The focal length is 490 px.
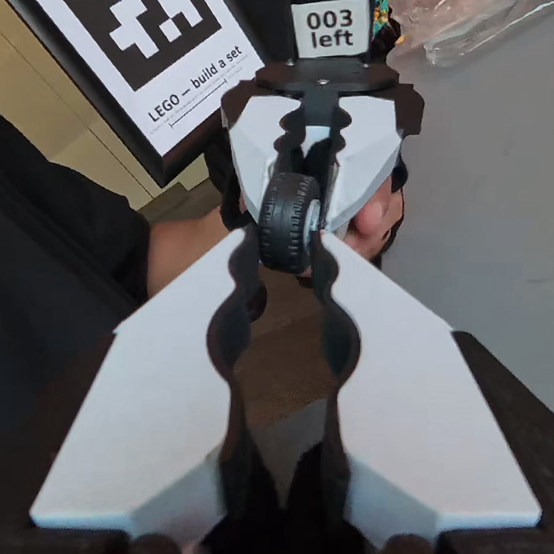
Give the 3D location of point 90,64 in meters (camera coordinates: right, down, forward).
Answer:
(-0.184, -0.212, 0.496)

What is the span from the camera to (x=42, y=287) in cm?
30.9

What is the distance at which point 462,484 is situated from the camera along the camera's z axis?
0.066 metres

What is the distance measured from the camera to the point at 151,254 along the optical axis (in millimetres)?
453

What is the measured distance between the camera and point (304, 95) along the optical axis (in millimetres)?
238

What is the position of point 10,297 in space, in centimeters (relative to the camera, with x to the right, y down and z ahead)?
(-15.4, 1.2, 28.9)

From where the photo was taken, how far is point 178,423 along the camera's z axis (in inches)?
3.01

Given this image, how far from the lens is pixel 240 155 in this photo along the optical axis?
7.32 inches

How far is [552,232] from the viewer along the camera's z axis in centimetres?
22.7

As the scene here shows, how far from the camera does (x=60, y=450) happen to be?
7.3cm

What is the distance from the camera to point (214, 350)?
0.304 feet

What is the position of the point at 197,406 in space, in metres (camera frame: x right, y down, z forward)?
(-0.013, 0.021, 0.079)
